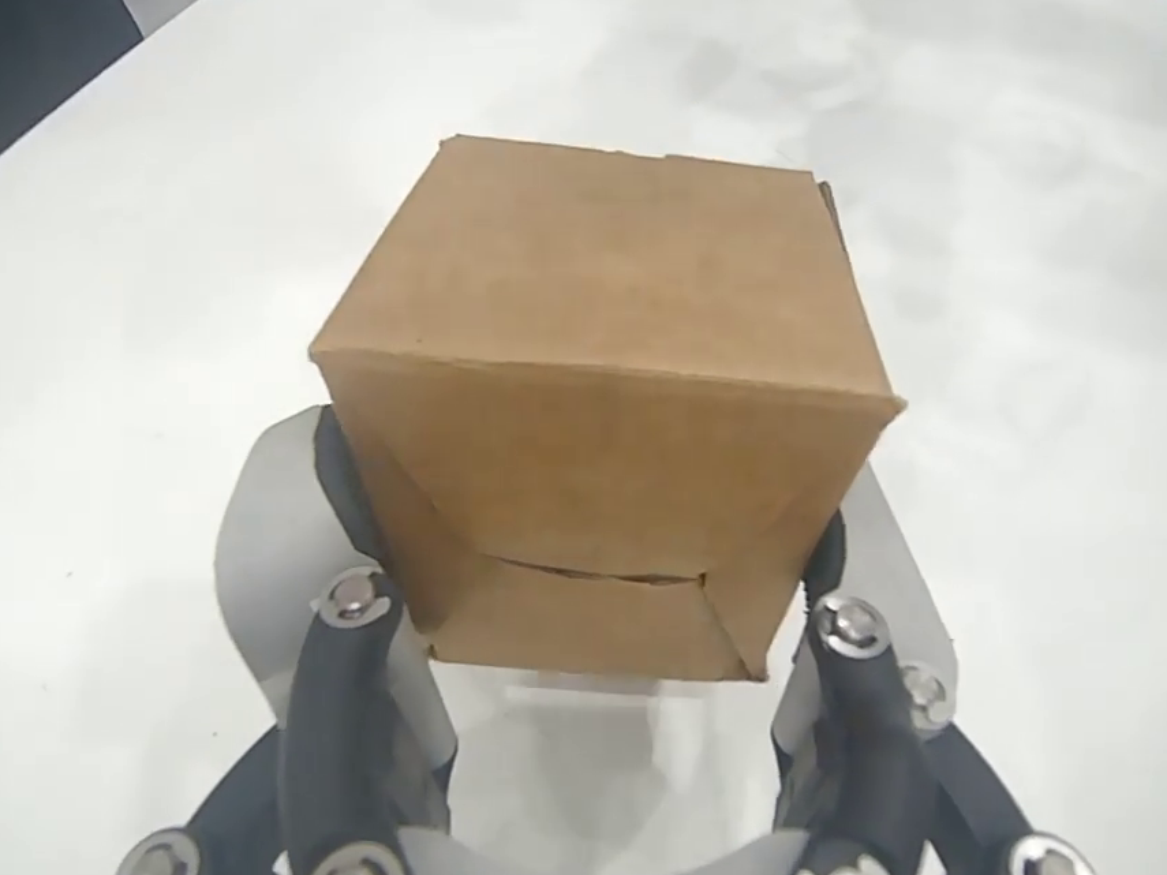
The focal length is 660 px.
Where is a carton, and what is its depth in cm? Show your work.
Pixel: (603, 407)
Edges: (327, 386), (877, 441)
Size in pixels = √((877 - 327)² + (441 - 386)²) = 553 px
Actual size ≈ 7.7 cm
Distance from the camera = focal length · actual size / size in pixels = 660 · 7.7 / 553 = 9.2 cm
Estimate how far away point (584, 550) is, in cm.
11.1
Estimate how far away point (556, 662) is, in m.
0.137
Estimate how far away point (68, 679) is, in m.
0.160
